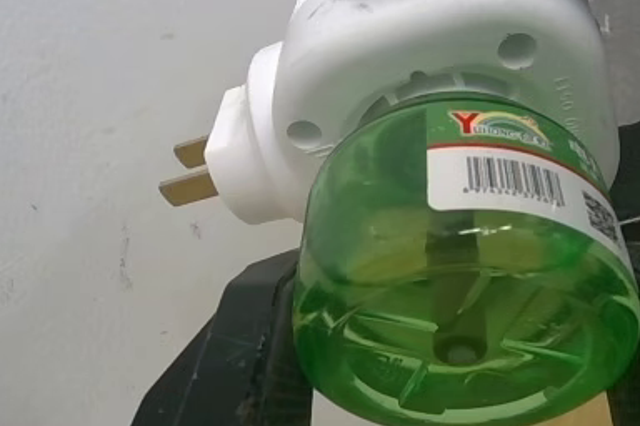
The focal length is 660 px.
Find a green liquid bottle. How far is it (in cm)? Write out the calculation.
Pixel: (464, 302)
Edge pixels: (299, 262), (629, 262)
Size in pixels = 629 - 299 = 330 px
Actual size ≈ 3.6 cm
Distance from the camera = focal length · actual size / size in pixels = 660 · 3.6 / 330 = 7.2 cm
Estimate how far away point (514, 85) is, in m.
0.09
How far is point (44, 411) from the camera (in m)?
0.18
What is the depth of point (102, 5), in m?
0.19
